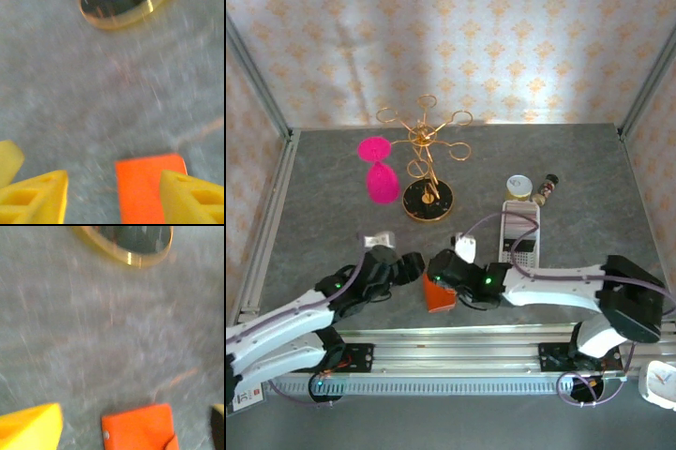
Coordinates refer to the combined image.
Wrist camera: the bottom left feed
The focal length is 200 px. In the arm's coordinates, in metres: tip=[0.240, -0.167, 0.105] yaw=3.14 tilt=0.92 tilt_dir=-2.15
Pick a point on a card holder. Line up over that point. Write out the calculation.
Card holder: pixel (137, 433)
Spot straight below the gripper: (68, 408)
Gap right in the picture ≈ 0.064 m
Gap up in the picture ≈ -0.023 m
Picture right, in the arm's axes = (cos(yaw), sin(yaw)) = (cos(3.14), sin(3.14)) = (-1.000, 0.002)
Picture up, in the arm's axes = (-sin(yaw), cos(yaw)) = (-0.002, -1.000)
Move = gap right · picture right + gap up · picture up = 0.064 · (-1.000, 0.002) + (-0.023) · (-0.002, -1.000) = (-0.064, 0.023) m
Goal = tip + move = (0.240, -0.167) + (-0.064, 0.023) = (0.176, -0.144) m
Distance to move = √((-0.064)² + 0.023²) = 0.068 m
Already lined up (within 0.02 m)? 0.068 ≥ 0.02, so no
